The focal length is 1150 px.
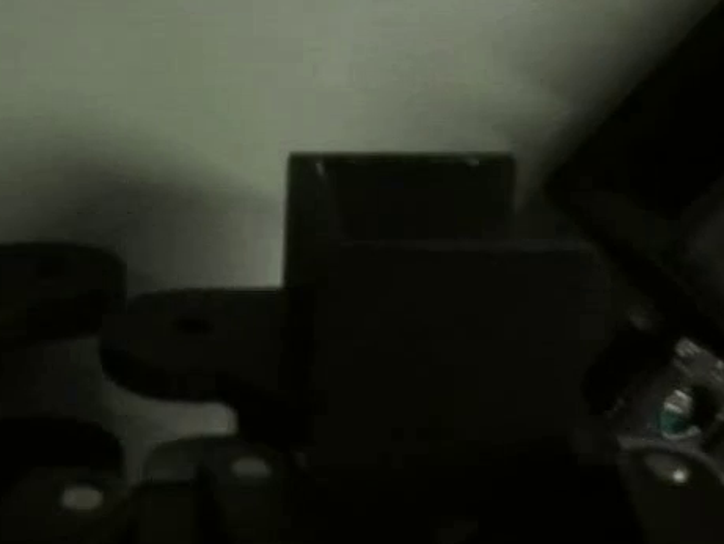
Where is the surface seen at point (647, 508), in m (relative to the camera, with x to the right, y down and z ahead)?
(0.029, 0.024, 0.124)

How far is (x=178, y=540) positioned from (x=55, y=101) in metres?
0.084

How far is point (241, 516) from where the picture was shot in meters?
0.117

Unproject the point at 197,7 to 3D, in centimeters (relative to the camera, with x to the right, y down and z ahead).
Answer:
(-2.6, -4.2, 18.0)

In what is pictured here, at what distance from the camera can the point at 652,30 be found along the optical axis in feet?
0.687

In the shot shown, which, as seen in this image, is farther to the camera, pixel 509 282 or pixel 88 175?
pixel 88 175

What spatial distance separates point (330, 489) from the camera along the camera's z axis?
0.139m

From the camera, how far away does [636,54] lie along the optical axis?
210 mm

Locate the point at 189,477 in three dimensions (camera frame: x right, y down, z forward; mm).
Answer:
(-21, 25, 140)

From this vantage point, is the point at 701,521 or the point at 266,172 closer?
the point at 701,521

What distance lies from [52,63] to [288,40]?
38 mm

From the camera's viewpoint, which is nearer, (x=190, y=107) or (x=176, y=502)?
(x=176, y=502)

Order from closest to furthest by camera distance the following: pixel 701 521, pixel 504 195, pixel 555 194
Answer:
pixel 701 521, pixel 504 195, pixel 555 194

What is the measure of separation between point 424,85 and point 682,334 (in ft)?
0.222

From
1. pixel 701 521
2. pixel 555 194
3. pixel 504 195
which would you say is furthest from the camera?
pixel 555 194

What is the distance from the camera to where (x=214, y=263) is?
0.197 meters

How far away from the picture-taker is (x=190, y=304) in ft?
0.545

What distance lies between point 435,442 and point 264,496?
28 millimetres

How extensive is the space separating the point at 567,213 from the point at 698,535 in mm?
100

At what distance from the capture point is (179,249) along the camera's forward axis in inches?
7.64

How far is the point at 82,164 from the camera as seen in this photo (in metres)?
0.183

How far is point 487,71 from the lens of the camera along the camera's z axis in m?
0.201
